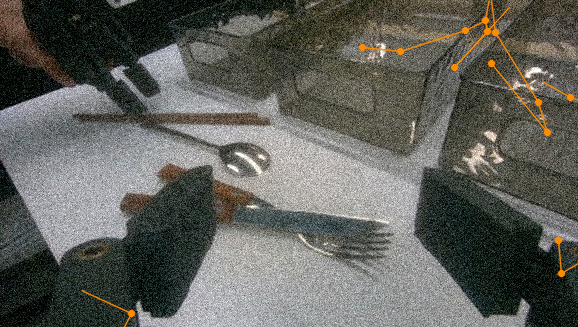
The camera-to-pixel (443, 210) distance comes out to 86 millimeters.
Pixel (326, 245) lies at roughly 197 millimeters from the camera.
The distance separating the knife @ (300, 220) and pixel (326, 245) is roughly 24 millimeters.
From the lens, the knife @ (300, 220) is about 205 millimeters away.
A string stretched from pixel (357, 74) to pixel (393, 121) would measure 47 millimeters.
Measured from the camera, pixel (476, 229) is 74 millimeters away.
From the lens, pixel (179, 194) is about 76 millimeters away.
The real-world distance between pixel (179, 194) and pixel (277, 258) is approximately 134 millimeters.
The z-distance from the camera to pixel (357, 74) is 232 millimeters.
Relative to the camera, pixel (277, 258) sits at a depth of 196 millimeters.
